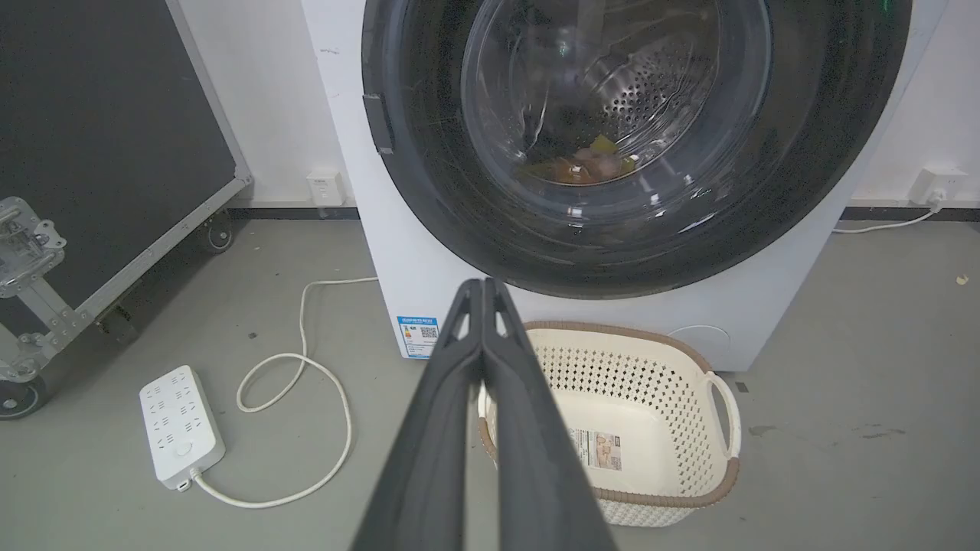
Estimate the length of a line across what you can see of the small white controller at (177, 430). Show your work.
True size ≈ 10.9 cm
Edge pixels: (149, 441), (213, 417)
Size in pixels = √((213 − 149)² + (441 − 417)²) = 68 px
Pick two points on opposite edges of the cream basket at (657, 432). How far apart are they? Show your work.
True size ≈ 25.1 cm
Edge pixels: (615, 328), (690, 512)
Size in pixels = √((690 − 615)² + (512 − 328)²) = 199 px
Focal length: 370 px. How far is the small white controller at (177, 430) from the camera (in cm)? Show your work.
Depth = focal length × true size ÷ size in pixels = 370 × 10.9 ÷ 68 = 59.3 cm
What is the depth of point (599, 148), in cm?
45.0
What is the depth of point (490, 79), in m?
0.406
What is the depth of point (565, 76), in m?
0.407
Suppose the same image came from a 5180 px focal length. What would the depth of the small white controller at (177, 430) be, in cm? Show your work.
Depth = focal length × true size ÷ size in pixels = 5180 × 10.9 ÷ 68 = 830.3 cm
